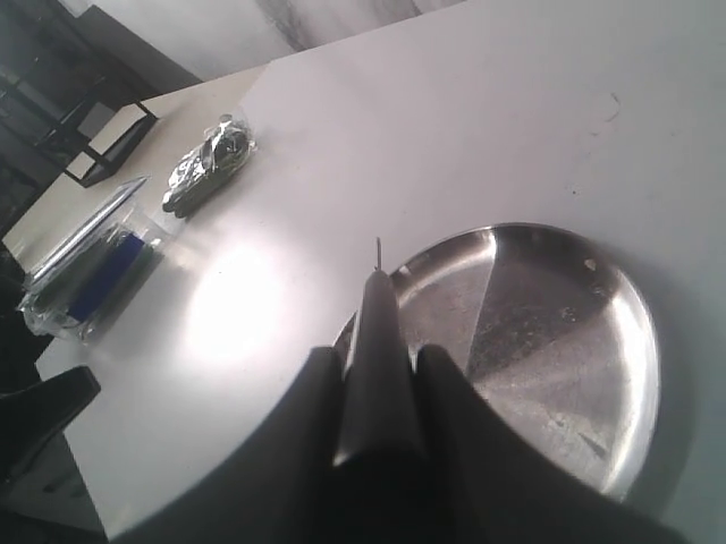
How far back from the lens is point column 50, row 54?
7.6 ft
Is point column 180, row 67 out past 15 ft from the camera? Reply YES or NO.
NO
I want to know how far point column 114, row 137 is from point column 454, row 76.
5.6 ft
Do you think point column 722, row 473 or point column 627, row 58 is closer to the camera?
point column 722, row 473
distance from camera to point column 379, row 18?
4.0 ft
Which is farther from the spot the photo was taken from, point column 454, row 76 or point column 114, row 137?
point column 114, row 137
